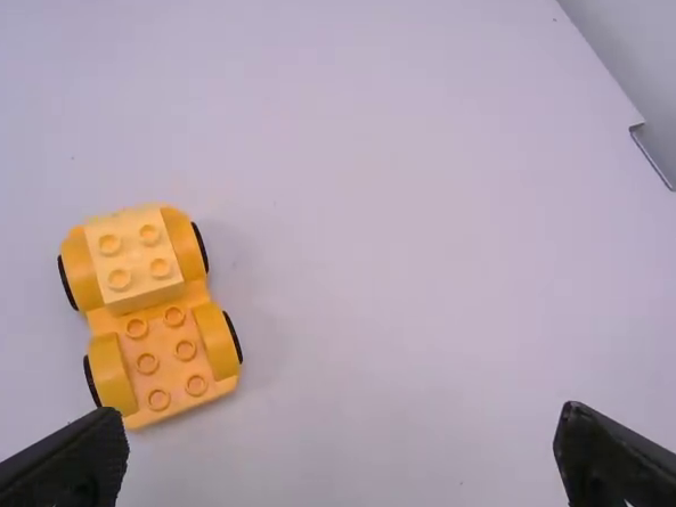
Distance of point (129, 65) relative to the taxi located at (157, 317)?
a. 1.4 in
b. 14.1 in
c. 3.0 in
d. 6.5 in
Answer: d. 6.5 in
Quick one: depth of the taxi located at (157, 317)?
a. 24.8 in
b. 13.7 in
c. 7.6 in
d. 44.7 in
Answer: c. 7.6 in
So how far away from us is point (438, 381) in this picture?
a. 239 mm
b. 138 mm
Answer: a. 239 mm
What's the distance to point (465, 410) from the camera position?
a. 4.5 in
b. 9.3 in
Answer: b. 9.3 in
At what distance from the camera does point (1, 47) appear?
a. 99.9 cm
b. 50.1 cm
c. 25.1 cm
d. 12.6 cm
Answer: c. 25.1 cm
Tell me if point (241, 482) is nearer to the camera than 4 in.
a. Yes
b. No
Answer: b. No
